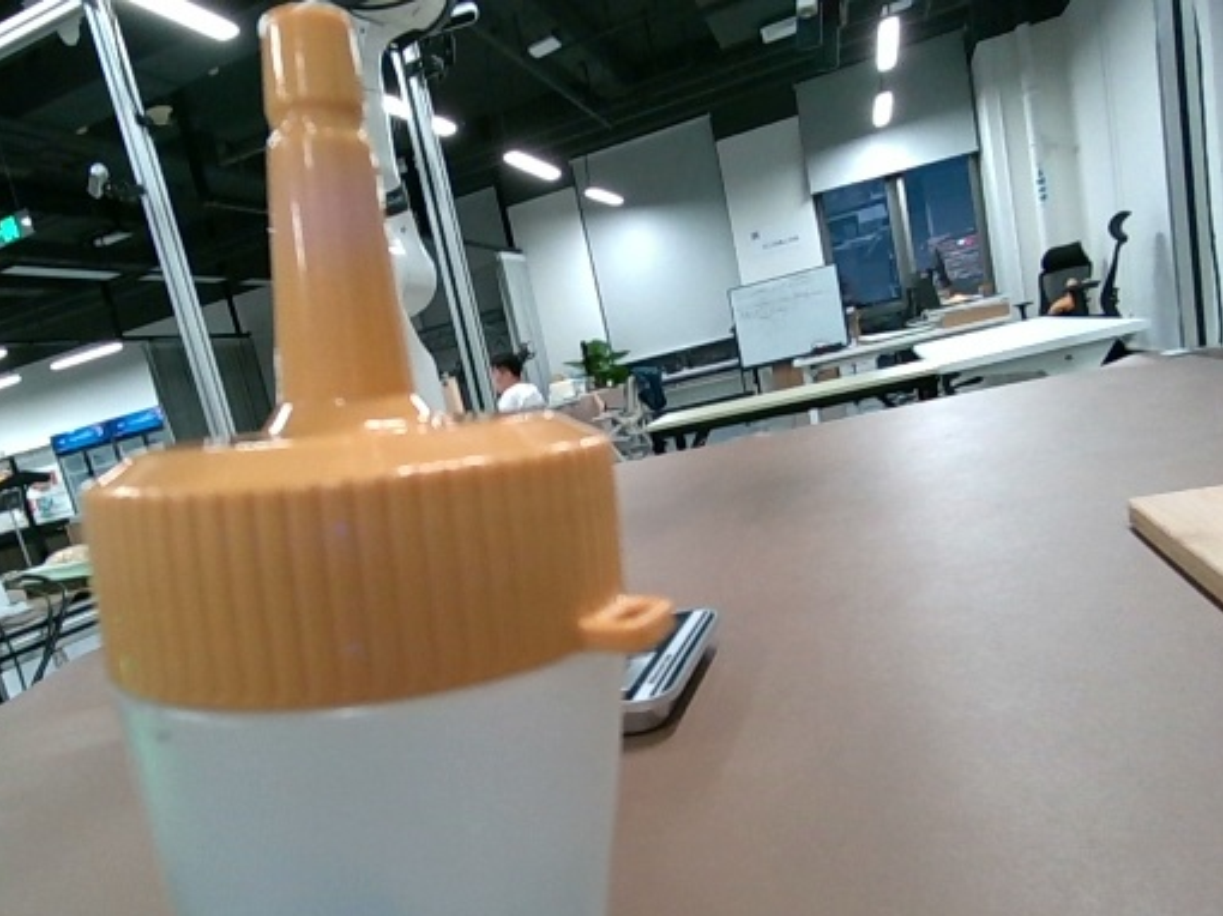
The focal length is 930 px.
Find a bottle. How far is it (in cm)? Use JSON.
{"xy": [370, 622], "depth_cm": 8.6}
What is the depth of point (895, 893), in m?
0.270
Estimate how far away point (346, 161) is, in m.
0.099
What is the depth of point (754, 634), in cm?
53.9
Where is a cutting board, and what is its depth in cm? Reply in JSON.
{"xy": [1190, 526], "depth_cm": 51.4}
